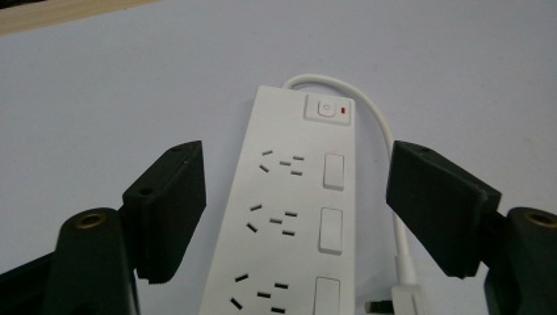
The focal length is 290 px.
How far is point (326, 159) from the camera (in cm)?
21.1
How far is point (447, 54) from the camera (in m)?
0.321
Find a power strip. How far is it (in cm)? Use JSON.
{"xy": [283, 265], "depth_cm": 17.0}
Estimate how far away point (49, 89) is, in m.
0.268
